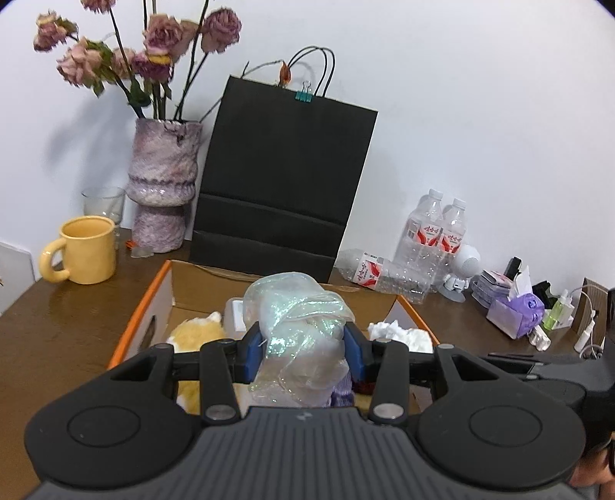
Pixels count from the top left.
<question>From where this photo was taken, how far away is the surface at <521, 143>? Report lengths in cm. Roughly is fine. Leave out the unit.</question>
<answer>55</answer>
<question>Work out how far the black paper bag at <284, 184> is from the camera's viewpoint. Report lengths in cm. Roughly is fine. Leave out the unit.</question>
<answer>45</answer>
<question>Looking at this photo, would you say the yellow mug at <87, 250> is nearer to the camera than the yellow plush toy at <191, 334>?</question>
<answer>nope</answer>
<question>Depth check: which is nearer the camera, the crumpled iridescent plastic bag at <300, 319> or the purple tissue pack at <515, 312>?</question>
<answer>crumpled iridescent plastic bag</answer>
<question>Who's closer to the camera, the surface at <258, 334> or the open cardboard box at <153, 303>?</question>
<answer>surface at <258, 334></answer>
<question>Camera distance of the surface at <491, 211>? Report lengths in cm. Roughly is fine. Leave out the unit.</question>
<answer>62</answer>
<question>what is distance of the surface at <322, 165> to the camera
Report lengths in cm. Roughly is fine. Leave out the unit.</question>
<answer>45</answer>
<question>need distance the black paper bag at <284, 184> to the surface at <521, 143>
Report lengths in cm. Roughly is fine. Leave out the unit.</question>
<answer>64</answer>
